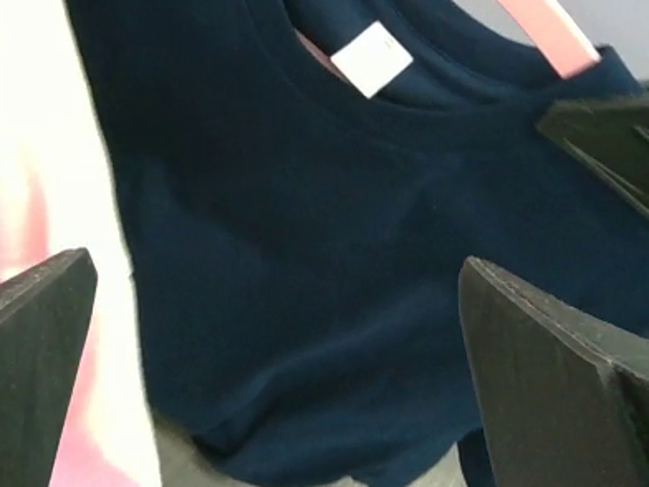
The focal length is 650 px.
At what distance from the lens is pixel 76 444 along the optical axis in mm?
232

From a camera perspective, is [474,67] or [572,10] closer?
[474,67]

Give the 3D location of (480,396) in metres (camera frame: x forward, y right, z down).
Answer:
(0.138, 0.032, 0.031)

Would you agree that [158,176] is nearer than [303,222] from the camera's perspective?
No

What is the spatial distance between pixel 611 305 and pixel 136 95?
0.278 meters

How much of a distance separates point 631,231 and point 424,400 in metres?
0.159

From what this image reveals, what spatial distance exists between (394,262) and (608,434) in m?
0.275

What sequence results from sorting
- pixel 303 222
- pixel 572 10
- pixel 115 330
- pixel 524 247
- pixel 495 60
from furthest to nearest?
pixel 572 10, pixel 303 222, pixel 524 247, pixel 495 60, pixel 115 330

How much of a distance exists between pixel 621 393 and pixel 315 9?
0.796 feet

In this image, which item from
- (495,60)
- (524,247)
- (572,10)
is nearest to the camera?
(495,60)

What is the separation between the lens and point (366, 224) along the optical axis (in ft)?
1.156

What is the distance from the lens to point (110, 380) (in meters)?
0.227

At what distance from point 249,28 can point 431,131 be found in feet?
0.328

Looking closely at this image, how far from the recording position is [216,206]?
399 millimetres

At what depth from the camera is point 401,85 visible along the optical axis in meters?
0.298

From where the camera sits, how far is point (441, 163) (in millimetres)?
312

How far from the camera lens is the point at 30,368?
0.110 metres

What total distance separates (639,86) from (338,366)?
23.9cm

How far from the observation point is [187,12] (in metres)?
0.315

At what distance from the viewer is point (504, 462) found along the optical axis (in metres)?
0.124

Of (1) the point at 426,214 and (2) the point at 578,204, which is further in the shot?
(1) the point at 426,214

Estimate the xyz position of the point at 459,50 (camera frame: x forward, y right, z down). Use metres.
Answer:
(0.289, 0.061, -0.087)

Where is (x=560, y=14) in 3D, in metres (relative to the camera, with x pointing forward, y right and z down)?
(0.248, 0.091, -0.088)
